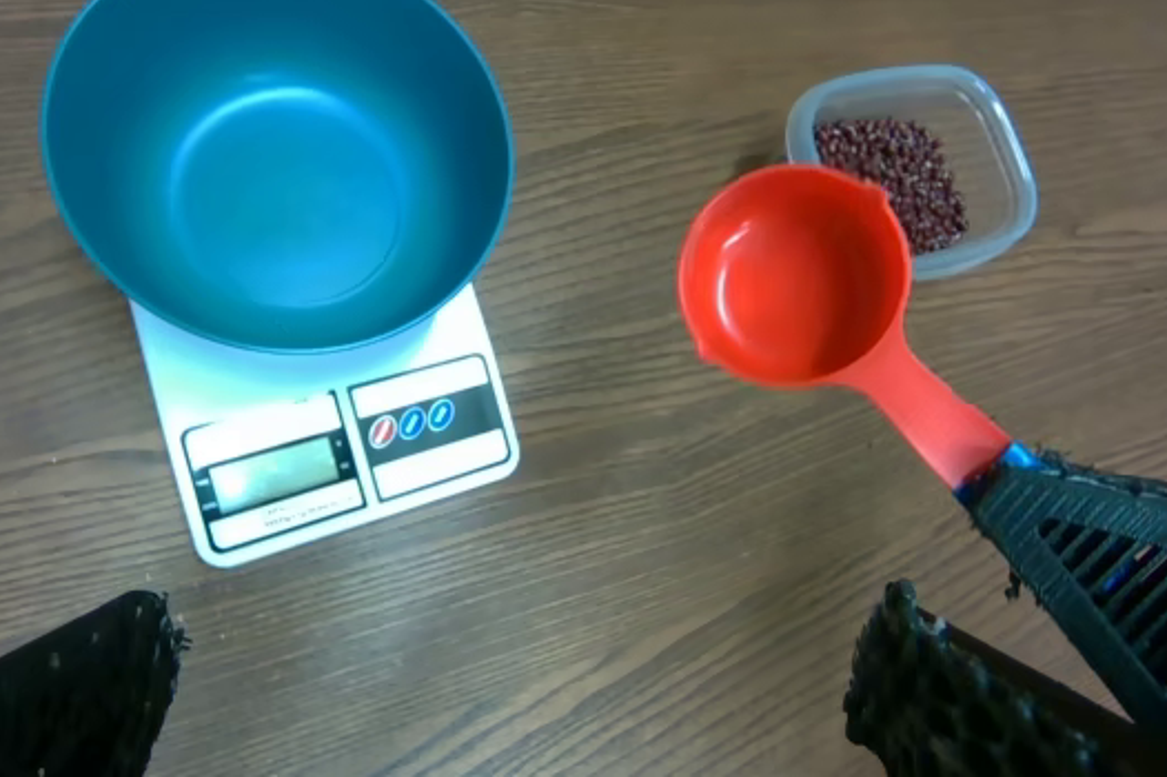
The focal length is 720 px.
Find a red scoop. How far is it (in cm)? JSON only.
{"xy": [795, 265], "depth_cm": 22.4}
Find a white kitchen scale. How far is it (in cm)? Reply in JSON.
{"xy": [320, 442], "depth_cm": 32.7}
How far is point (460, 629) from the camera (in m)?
0.347
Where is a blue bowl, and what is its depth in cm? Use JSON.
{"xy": [282, 158], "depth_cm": 33.0}
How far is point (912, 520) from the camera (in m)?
0.440
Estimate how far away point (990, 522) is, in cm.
18.7
